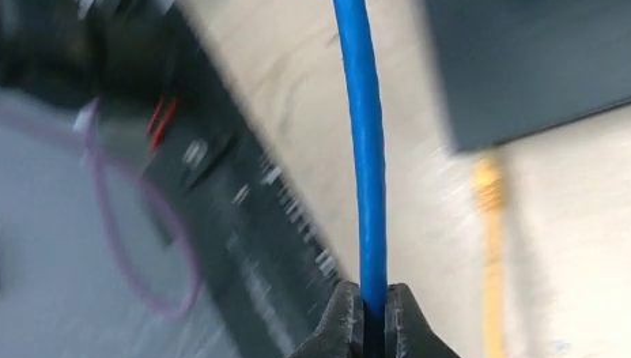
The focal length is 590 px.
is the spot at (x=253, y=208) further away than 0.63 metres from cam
no
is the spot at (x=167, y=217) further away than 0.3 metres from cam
yes
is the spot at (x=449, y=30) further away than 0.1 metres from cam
yes
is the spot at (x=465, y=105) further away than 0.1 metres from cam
yes
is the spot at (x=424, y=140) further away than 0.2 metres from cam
yes
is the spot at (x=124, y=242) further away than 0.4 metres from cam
yes
